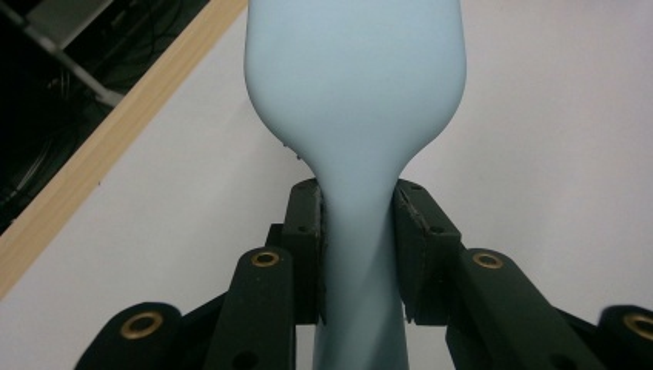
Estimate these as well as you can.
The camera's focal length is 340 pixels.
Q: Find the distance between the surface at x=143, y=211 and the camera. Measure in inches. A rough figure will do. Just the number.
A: 12
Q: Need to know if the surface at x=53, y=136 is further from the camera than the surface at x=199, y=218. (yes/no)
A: Yes
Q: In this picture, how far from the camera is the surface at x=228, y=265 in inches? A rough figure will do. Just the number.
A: 11
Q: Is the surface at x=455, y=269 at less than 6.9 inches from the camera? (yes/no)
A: Yes
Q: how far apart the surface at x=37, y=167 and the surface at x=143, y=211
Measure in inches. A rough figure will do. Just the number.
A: 60
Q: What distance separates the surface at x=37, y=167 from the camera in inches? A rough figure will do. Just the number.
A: 55
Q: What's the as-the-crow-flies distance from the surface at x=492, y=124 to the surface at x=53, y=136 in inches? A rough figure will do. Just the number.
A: 63
